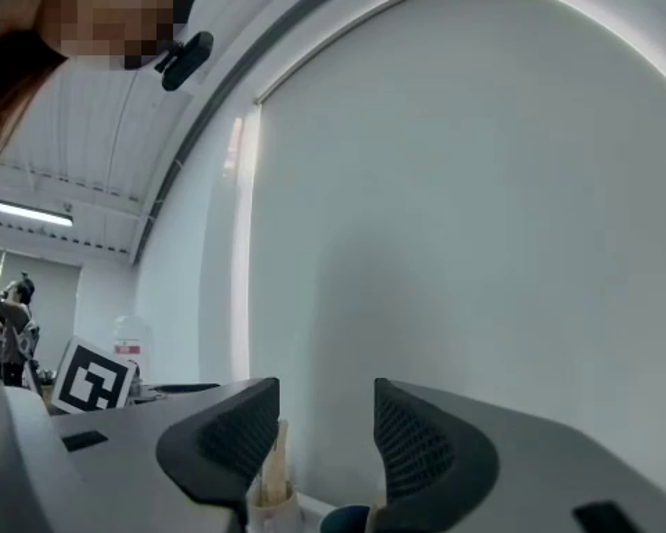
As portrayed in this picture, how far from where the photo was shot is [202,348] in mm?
567

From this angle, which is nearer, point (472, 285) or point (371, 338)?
point (472, 285)

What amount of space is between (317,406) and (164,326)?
1.006 metres

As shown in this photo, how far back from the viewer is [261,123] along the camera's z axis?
107.5 cm

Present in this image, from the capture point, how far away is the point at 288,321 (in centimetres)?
58.2

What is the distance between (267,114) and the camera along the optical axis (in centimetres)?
105.7

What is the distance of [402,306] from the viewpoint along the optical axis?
412 millimetres

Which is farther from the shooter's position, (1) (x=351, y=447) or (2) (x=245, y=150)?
(2) (x=245, y=150)

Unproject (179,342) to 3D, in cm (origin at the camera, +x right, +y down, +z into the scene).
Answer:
(-62.7, 31.0, 70.1)

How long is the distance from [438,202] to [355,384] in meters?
0.432

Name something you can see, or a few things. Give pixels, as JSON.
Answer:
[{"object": "white cup", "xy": [276, 517]}]

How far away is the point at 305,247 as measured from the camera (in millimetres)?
610

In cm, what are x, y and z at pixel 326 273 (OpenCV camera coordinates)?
(-1.8, 1.8, 54.4)

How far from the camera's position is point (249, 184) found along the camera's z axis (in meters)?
0.908

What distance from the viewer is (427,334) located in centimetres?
37.1

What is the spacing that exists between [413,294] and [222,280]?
2.051 feet

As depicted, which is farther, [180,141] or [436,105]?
[180,141]

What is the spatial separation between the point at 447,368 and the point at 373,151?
1.822 feet
